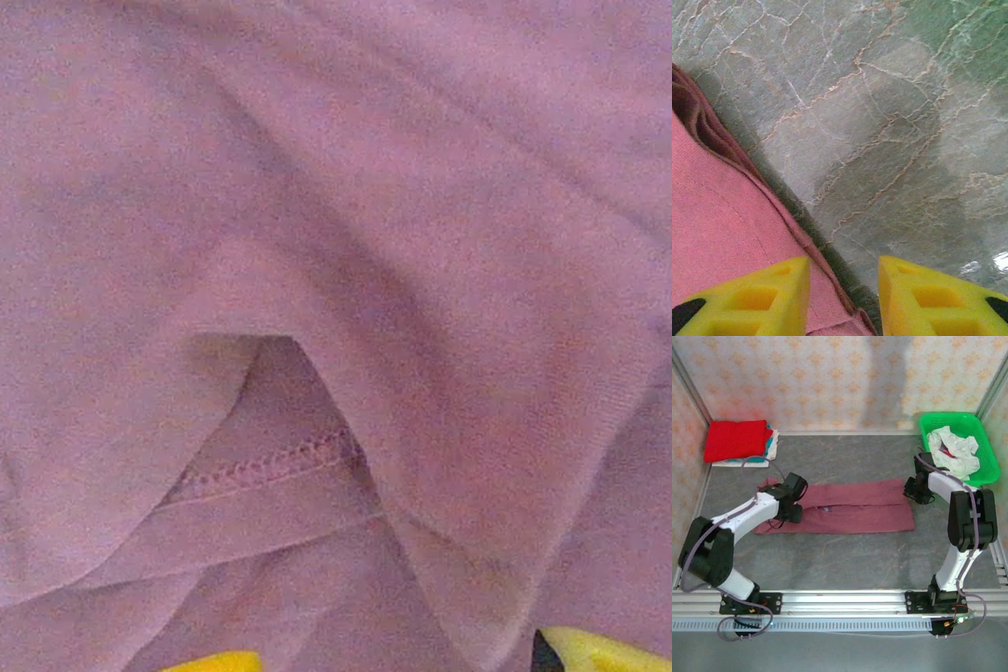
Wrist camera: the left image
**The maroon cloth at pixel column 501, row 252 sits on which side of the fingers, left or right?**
Should be right.

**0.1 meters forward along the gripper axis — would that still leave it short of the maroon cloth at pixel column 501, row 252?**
No.

